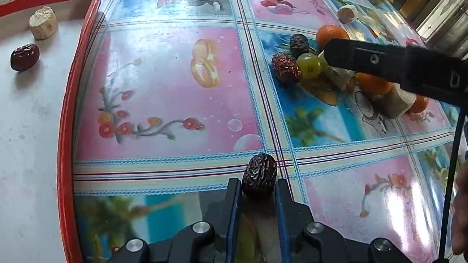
Q: I need the width of the wrinkled red date. Measure in cm.
A: Something like 1.8 cm.
Q: Which is nearer in depth, the patterned tablecloth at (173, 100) or the wrinkled red date?
A: The nearer one is the wrinkled red date.
Q: How far is the red tray from me, looking through this camera? Measure in cm.
A: 11.0 cm or so.
Q: I need the length of the wrinkled red date. Measure in cm.
A: 2.8 cm end to end.
Q: Based on this photo, what's the distance between the red tray at (79, 57) and the wrinkled red date at (259, 175)? Measure in cm.
A: roughly 14.3 cm
